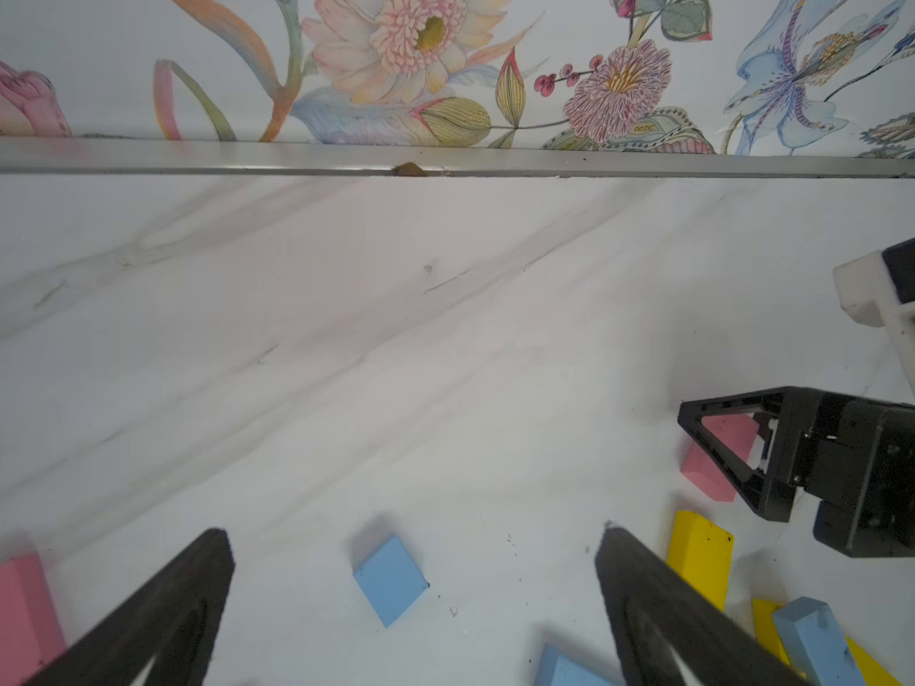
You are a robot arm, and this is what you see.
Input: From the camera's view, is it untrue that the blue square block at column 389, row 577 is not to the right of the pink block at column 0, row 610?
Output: yes
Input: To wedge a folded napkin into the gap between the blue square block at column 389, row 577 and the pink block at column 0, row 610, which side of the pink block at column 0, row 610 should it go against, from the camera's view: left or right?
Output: right
